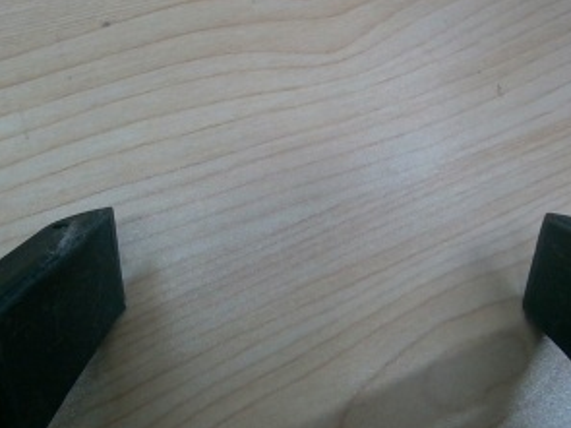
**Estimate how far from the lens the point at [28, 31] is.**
13.2 centimeters

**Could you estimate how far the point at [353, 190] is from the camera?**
11.0 centimeters

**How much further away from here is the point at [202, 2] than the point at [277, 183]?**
2.8 centimeters

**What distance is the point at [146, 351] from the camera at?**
9.3 centimeters

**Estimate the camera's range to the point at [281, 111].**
12.0 centimeters

